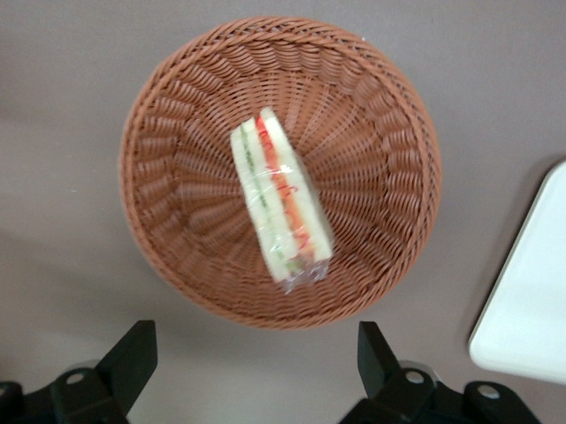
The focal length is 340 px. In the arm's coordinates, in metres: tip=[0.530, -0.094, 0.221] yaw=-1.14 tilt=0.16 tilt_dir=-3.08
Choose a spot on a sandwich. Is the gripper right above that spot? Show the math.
Sandwich: pixel (281, 206)
Spot straight below the gripper: (276, 244)
Offset right in the picture ≈ 0.003 m
Offset up in the picture ≈ 0.024 m
Picture right, in the arm's axes = (cos(yaw), sin(yaw)) = (cos(-1.14), sin(-1.14)) = (0.418, -0.909)
Picture up, in the arm's axes = (-sin(yaw), cos(yaw)) = (0.909, 0.418)
Move = offset right * picture right + offset up * picture up = 0.003 * (0.418, -0.909) + 0.024 * (0.909, 0.418) = (0.023, 0.007) m
Goal = tip + move = (0.530, -0.094) + (0.023, 0.007) = (0.553, -0.087) m
Length of the move = sqrt(0.023^2 + 0.007^2) = 0.024 m
Lined up (within 0.02 m)? 0.024 >= 0.02, so no
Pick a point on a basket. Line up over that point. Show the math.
Basket: pixel (371, 132)
Spot straight below the gripper: (276, 244)
Offset right in the picture ≈ 0.085 m
Offset up in the picture ≈ 0.073 m
Picture right, in the arm's axes = (cos(yaw), sin(yaw)) = (cos(-1.14), sin(-1.14)) = (0.418, -0.909)
Picture up, in the arm's axes = (-sin(yaw), cos(yaw)) = (0.909, 0.418)
Move = offset right * picture right + offset up * picture up = 0.085 * (0.418, -0.909) + 0.073 * (0.909, 0.418) = (0.102, -0.047) m
Goal = tip + move = (0.530, -0.094) + (0.102, -0.047) = (0.632, -0.141) m
Length of the move = sqrt(0.102^2 + (-0.047)^2) = 0.112 m
Lined up before the move (within 0.02 m)? 0.112 >= 0.02, so no
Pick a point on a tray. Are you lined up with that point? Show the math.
Tray: pixel (531, 301)
Spot straight below the gripper: (276, 244)
Offset right in the picture ≈ 0.284 m
Offset up in the picture ≈ -0.120 m
Picture right, in the arm's axes = (cos(yaw), sin(yaw)) = (cos(-1.14), sin(-1.14)) = (0.418, -0.909)
Picture up, in the arm's axes = (-sin(yaw), cos(yaw)) = (0.909, 0.418)
Move = offset right * picture right + offset up * picture up = 0.284 * (0.418, -0.909) + (-0.120) * (0.909, 0.418) = (0.010, -0.308) m
Goal = tip + move = (0.530, -0.094) + (0.010, -0.308) = (0.540, -0.402) m
Length of the move = sqrt(0.010^2 + (-0.308)^2) = 0.308 m
Lined up (within 0.02 m)? 0.308 >= 0.02, so no
